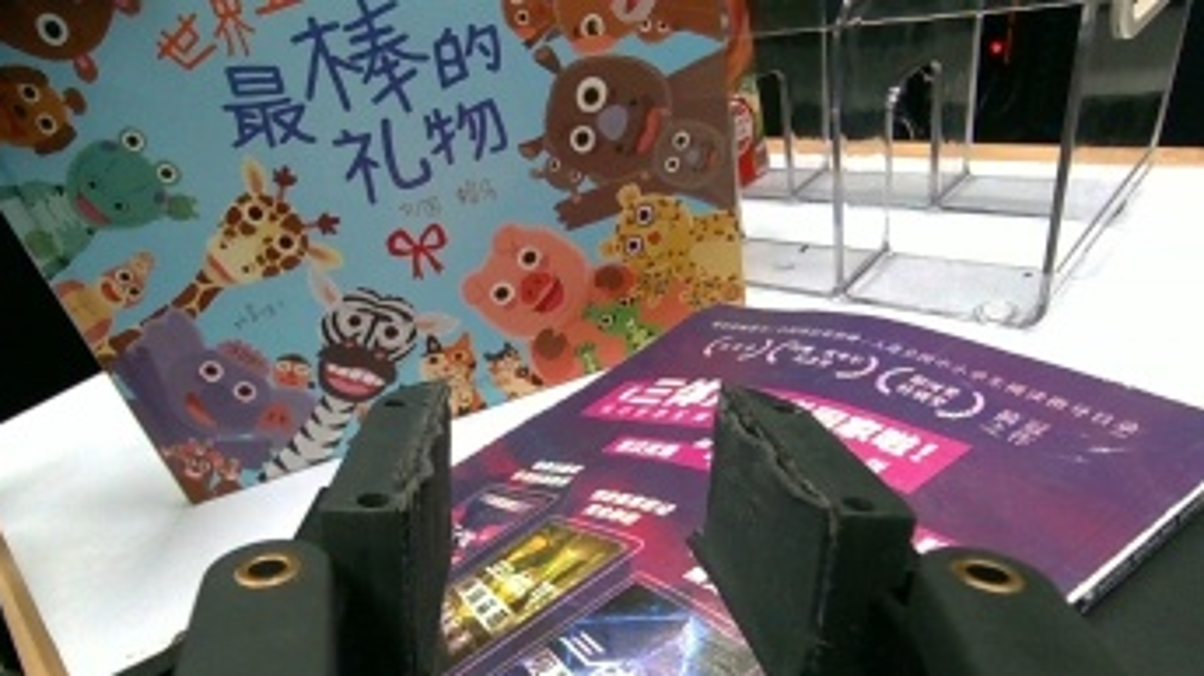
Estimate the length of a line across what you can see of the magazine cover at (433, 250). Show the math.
Actual span ≈ 28.1 cm
Opposite edges: (26, 250), (740, 250)
Span in the image = 740 - 26 = 714 px
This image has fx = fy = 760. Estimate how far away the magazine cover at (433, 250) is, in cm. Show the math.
Distance = focal length · actual span / span in the image = 760 · 28.1 / 714 = 29.9 cm
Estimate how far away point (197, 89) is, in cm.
26.1
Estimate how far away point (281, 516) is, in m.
0.317
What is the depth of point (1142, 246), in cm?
31.9
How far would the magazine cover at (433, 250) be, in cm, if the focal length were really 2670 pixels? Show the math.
Distance = focal length · actual span / span in the image = 2670 · 28.1 / 714 = 105.1 cm
